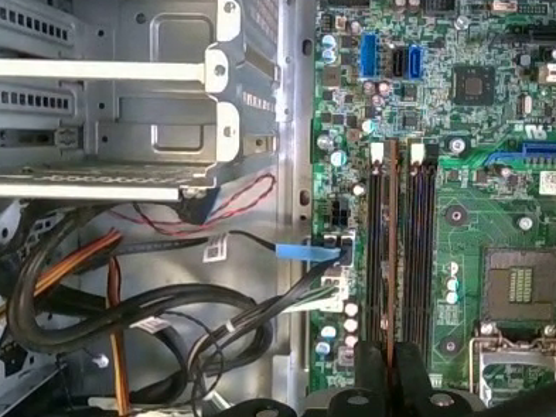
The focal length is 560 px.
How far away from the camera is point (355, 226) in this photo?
30.8 centimetres

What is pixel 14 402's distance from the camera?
29.9 centimetres

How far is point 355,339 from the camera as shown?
30.8 cm

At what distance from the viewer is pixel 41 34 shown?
0.29 metres

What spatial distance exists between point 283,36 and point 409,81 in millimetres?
75

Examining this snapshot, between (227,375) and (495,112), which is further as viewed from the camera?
(227,375)

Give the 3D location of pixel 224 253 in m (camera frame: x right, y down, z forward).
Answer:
(-0.028, 0.024, 0.306)

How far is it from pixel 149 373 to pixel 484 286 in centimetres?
20.2

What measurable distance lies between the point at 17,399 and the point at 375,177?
21.5 centimetres

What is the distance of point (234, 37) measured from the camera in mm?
165

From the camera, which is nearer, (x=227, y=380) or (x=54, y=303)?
(x=54, y=303)

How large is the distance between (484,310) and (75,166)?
0.24 meters

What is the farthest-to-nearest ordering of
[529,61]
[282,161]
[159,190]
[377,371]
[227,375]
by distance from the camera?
[227,375]
[282,161]
[529,61]
[159,190]
[377,371]

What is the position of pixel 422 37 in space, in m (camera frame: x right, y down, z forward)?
(0.078, -0.092, 0.291)

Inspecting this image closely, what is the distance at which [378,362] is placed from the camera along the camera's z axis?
5.89 inches

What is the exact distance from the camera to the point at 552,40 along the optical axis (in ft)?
0.90

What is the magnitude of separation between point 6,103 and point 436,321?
0.24m

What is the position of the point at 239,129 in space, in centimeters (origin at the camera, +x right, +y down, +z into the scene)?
(-1.1, -2.4, 17.0)

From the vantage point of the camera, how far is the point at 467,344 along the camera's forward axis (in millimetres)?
311

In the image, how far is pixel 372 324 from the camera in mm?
309

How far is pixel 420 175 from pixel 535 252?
78 millimetres

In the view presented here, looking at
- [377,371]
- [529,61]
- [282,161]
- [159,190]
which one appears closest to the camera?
[377,371]

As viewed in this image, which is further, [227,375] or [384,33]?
[227,375]
